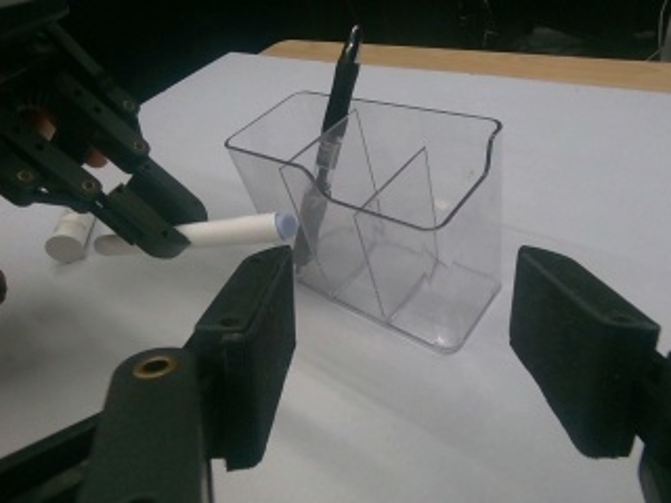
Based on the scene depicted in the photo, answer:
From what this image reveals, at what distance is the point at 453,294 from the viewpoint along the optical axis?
0.203 metres

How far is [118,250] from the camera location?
0.844ft

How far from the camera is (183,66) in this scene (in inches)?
32.35

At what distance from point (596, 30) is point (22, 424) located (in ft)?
6.922

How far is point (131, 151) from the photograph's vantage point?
0.729ft

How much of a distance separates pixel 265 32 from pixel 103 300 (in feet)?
2.723

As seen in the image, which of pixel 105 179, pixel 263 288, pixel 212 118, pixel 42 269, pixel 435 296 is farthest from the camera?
pixel 212 118

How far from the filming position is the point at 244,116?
51.5 centimetres

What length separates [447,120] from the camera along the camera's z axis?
0.687 ft

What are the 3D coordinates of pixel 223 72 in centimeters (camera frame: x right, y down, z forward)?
(-15.6, -25.1, 64.4)

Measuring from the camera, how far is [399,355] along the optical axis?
239 millimetres

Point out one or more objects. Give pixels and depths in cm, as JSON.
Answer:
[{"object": "black pen", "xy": [336, 95], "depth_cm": 23.6}]

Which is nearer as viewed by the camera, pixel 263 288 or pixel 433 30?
pixel 263 288

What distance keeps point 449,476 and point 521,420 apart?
41mm

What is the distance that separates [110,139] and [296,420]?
162 mm

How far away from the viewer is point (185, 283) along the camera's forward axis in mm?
325

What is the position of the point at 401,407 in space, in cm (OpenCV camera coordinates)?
(3.2, 7.5, 21.7)

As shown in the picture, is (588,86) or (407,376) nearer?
(407,376)
